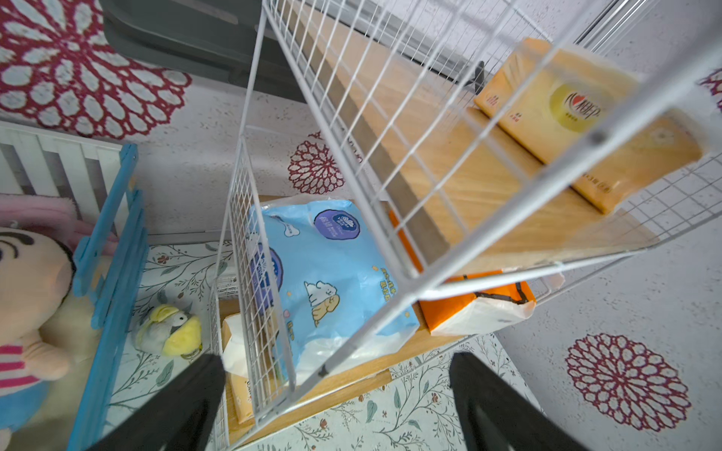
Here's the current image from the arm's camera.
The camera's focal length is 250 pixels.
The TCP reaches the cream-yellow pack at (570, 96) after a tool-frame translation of 15.3 centimeters right, 8.3 centimeters up and 12.5 centimeters forward.
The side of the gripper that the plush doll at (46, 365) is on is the left.
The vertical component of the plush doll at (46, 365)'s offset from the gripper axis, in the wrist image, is 11.4 centimeters down.
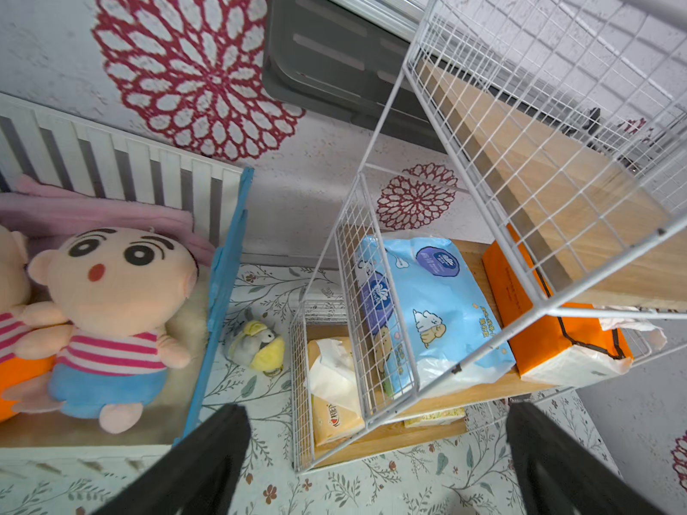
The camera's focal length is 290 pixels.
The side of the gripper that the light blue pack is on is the right.
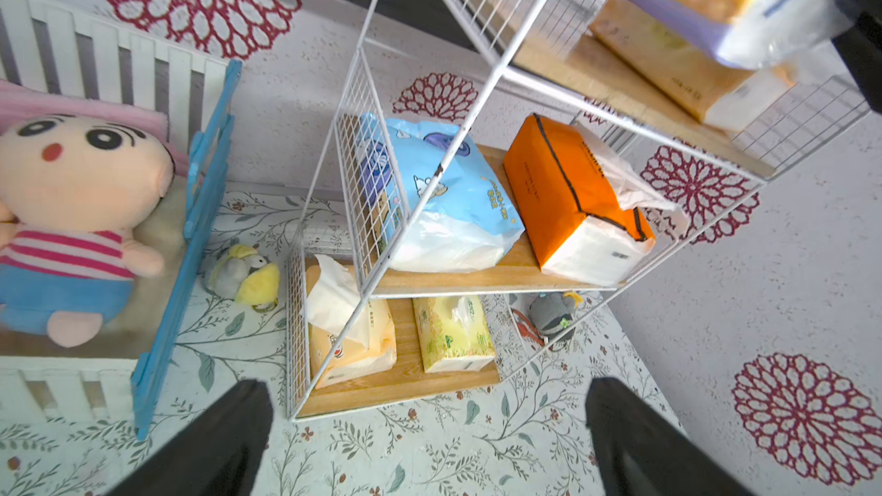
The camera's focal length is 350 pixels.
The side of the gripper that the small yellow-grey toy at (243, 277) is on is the left.
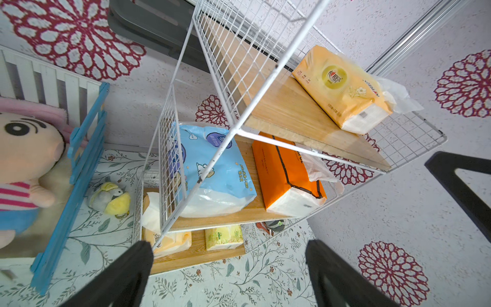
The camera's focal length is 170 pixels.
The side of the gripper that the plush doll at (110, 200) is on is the left.
